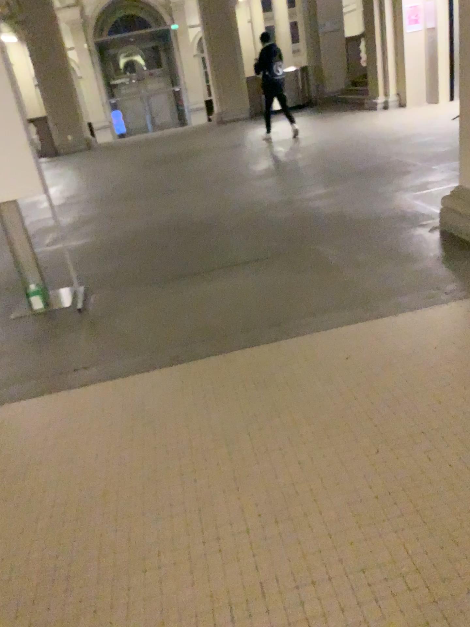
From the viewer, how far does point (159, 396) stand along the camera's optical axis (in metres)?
2.28

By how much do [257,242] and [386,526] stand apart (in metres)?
2.80

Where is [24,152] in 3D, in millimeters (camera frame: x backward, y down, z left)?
(-3209, -945, 1278)

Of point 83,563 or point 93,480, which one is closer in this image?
point 83,563

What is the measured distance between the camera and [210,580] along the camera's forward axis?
1405mm

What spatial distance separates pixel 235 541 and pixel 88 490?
1.92 ft

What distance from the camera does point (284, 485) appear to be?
5.49 ft

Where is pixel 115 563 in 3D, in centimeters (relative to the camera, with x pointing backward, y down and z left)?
(-151, 74, 34)

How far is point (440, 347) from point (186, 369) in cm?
113

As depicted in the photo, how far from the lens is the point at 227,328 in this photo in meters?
2.79

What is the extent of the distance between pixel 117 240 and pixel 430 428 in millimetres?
3562

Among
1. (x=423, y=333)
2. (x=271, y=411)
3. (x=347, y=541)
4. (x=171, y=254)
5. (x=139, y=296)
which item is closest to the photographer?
(x=347, y=541)

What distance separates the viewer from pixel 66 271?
420cm

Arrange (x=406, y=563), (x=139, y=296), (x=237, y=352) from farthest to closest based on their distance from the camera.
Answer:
(x=139, y=296) > (x=237, y=352) > (x=406, y=563)

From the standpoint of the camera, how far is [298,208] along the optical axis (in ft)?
15.4

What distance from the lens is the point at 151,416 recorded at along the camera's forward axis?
214cm

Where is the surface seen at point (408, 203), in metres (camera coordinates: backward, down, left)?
(-4.33, -0.85, -1.44)

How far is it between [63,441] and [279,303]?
4.52 feet

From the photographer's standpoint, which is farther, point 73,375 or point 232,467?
point 73,375

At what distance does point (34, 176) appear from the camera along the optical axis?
3277 millimetres

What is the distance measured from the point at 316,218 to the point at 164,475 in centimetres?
302

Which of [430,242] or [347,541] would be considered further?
[430,242]

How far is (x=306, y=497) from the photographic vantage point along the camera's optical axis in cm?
161
